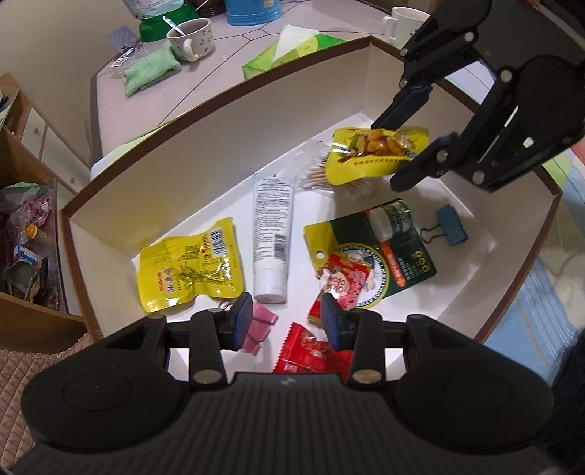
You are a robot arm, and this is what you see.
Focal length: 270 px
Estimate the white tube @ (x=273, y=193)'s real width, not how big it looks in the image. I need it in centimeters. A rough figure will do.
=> 3cm.
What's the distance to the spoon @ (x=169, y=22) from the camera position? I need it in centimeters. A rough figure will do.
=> 38cm.
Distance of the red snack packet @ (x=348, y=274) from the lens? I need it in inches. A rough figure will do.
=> 9in.
